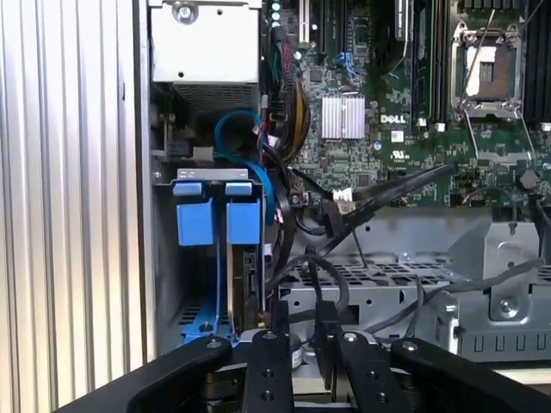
Q: the depth at the spot at pixel (463,194) in cm? A rough figure will do. Say it as you would aloud.
A: Thirty-six centimetres
Q: How far away does the spot at pixel (149,173) sit from the point where this was shot in cm? A rough figure will do. Say it as you would aloud.
A: Twenty centimetres
Q: Compare the perforated cage located at (379,275) with the spot at pixel (448,291): which one is closer to the camera?
A: The spot at pixel (448,291)
Q: I want to know how far the spot at pixel (321,105) is from the camera. (in cm) A rough figure will do. Say it as you would aloud.
A: Thirty-five centimetres
